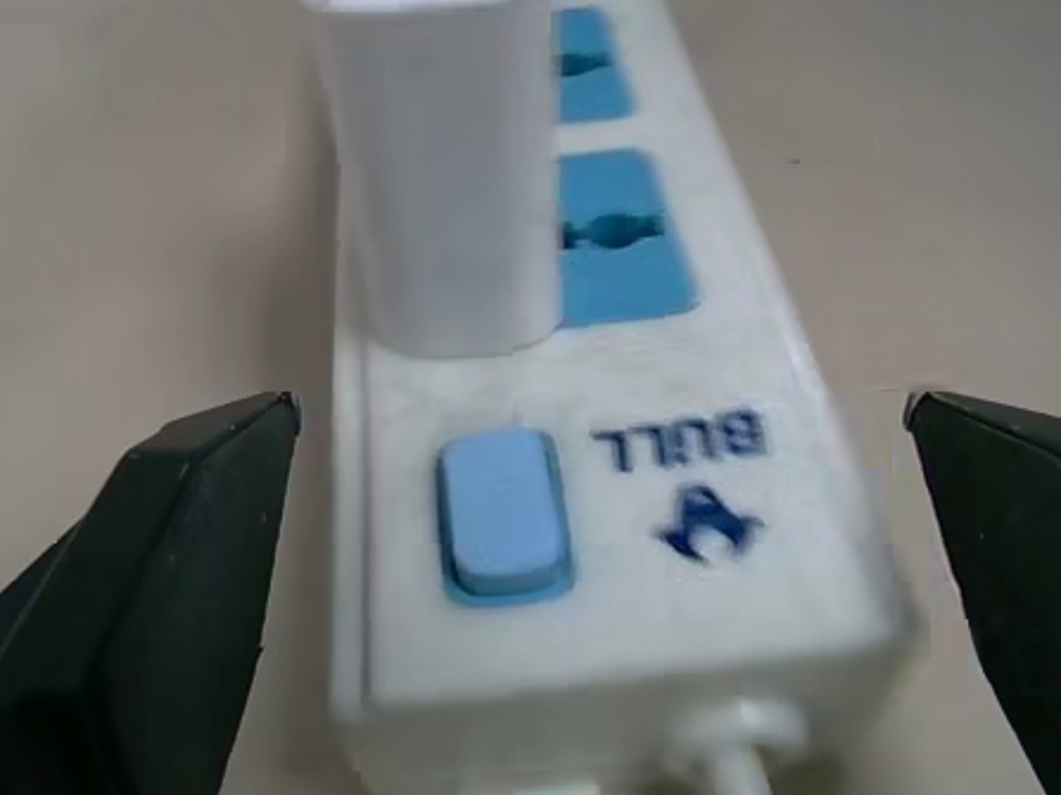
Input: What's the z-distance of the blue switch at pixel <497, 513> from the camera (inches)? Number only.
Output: 3.4
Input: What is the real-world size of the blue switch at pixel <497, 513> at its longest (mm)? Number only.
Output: 17
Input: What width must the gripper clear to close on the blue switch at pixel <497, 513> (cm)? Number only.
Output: 1.2
